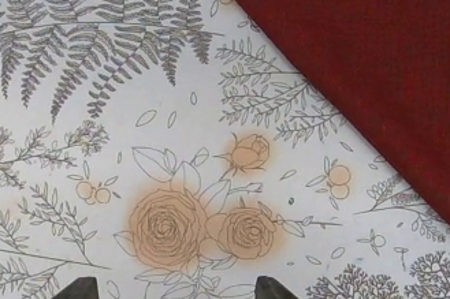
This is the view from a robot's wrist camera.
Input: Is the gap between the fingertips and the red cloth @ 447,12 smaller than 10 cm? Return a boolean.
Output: false
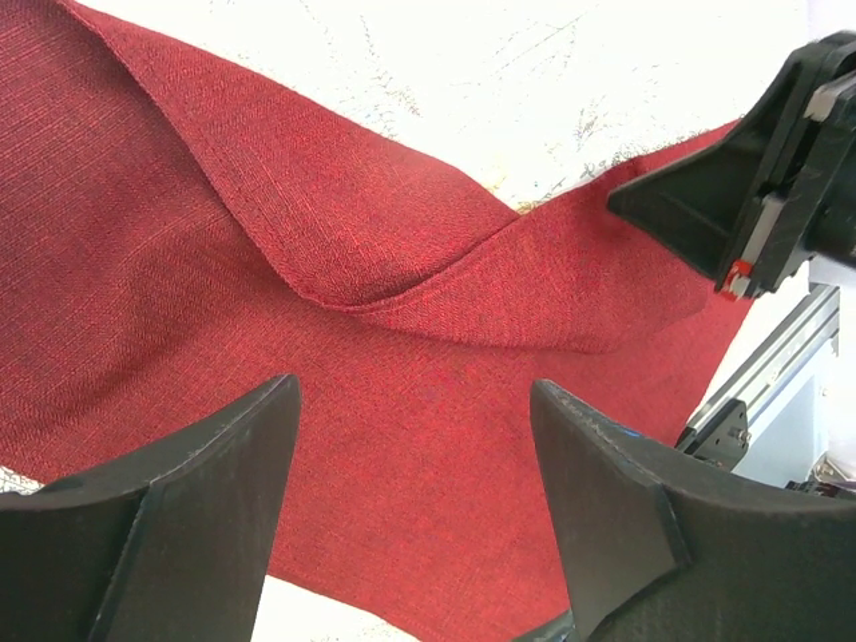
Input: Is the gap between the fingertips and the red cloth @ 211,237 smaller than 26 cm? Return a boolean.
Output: true
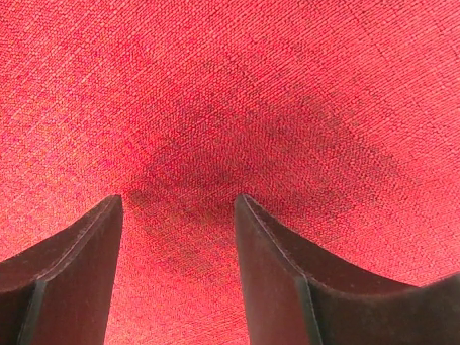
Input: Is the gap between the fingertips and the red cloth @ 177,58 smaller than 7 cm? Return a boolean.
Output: true
